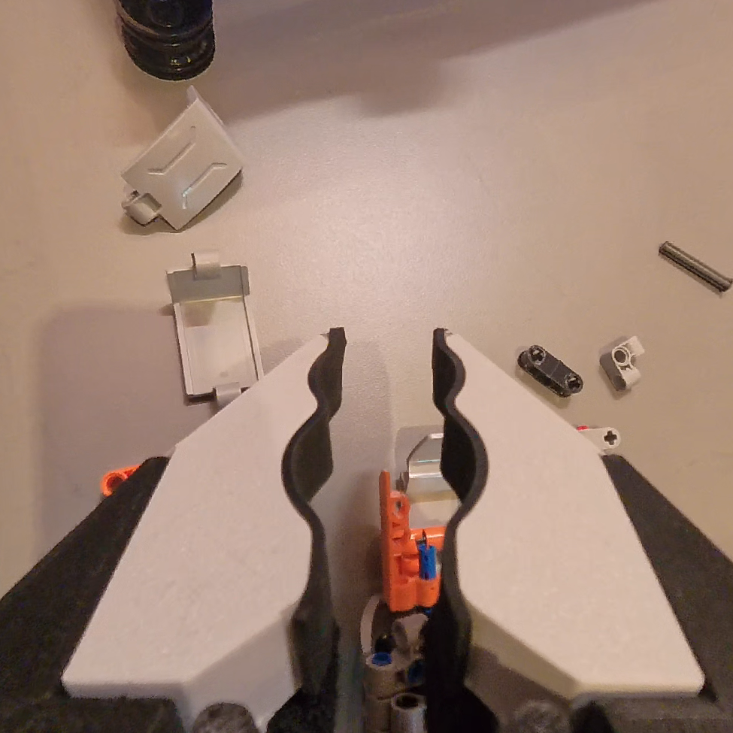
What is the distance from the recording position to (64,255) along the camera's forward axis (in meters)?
0.197

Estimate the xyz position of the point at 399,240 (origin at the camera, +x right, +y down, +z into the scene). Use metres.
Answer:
(0.013, -0.045, 0.219)

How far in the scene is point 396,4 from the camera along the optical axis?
0.247m

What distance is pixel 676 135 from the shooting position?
0.840 ft

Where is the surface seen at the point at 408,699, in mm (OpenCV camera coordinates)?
(10, 79, 139)

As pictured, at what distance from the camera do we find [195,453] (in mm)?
94

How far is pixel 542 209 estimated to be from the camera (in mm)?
234

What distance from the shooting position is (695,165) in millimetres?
254

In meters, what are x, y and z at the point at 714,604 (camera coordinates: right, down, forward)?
(0.041, 0.028, 0.068)

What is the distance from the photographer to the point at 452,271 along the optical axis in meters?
0.220

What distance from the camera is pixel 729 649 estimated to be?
6.3 centimetres

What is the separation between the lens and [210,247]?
20.6 centimetres

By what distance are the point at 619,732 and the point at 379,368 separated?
6.06 inches
